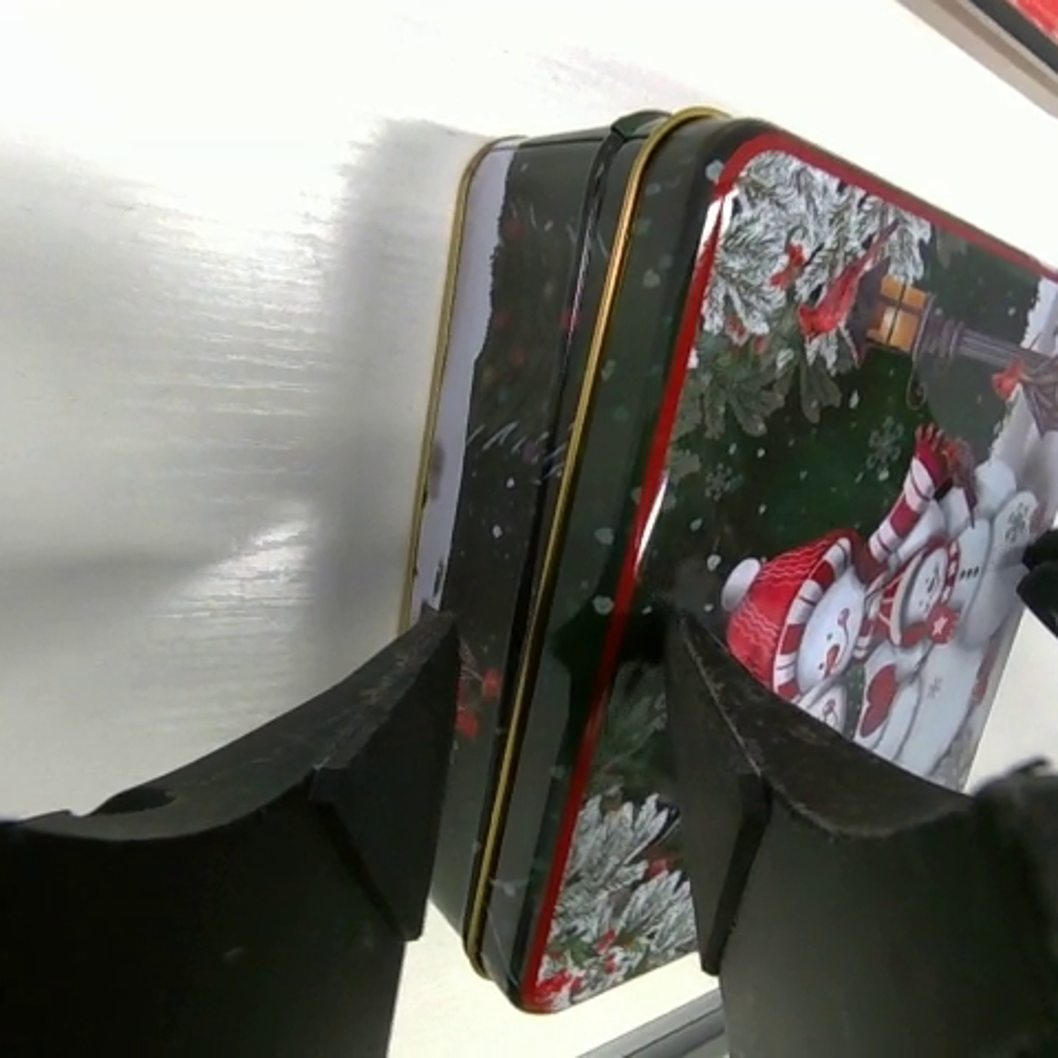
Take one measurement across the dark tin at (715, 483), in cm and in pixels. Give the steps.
Actual size ≈ 16.2 cm
Opposite edges: (543, 1010), (824, 153)
Apparent size = √((824 - 543)² + (1010 - 153)²) = 902 px
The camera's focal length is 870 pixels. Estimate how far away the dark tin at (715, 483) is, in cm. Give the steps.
Depth = focal length · actual size / apparent size = 870 · 16.2 / 902 = 15.6 cm
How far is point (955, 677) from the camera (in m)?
0.24
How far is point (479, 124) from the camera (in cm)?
17.0
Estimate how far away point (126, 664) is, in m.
0.16
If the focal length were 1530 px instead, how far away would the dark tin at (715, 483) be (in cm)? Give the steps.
Depth = focal length · actual size / apparent size = 1530 · 16.2 / 902 = 27.5 cm
